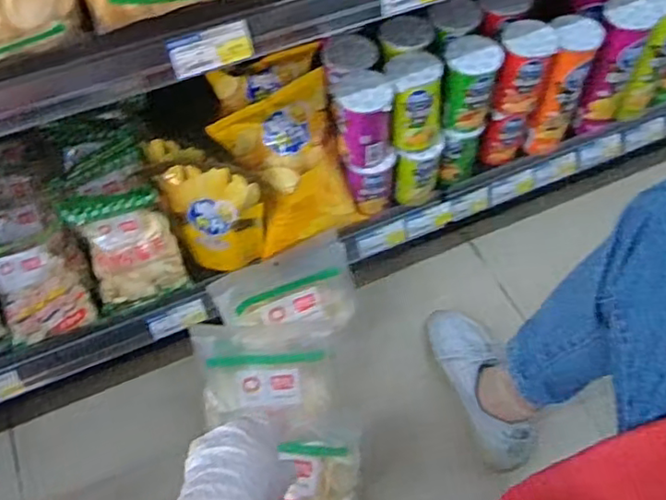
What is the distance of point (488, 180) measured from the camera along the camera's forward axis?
96.1 centimetres

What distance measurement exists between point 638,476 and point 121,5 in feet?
1.931

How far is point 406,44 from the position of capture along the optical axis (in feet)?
2.656

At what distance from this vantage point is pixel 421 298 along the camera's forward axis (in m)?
1.047

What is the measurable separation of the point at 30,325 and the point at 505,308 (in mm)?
714

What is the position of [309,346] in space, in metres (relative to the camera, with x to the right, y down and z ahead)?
(-0.031, 0.127, 0.822)

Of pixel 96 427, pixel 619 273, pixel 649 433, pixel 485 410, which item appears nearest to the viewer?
pixel 649 433

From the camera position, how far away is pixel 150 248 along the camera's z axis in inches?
30.48

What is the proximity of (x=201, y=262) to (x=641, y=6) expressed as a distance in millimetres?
689

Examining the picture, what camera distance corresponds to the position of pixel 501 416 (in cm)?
82.3

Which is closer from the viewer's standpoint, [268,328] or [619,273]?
[619,273]

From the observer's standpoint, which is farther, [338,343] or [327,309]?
[338,343]

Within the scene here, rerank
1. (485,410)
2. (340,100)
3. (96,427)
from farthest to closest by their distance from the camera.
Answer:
(96,427) → (485,410) → (340,100)

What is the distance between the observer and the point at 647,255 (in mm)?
546

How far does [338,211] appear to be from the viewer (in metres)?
0.857

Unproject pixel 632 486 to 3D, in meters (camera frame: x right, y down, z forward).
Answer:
(0.247, 0.195, 0.513)

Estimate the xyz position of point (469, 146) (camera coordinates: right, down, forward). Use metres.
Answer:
(0.197, -0.150, 0.902)

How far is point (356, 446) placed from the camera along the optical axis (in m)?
0.784

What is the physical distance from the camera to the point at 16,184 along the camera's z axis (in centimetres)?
81.9

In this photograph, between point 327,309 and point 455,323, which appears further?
point 455,323

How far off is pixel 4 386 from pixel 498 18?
2.672 ft

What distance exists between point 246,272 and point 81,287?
215mm

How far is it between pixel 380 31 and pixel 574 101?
0.296 m
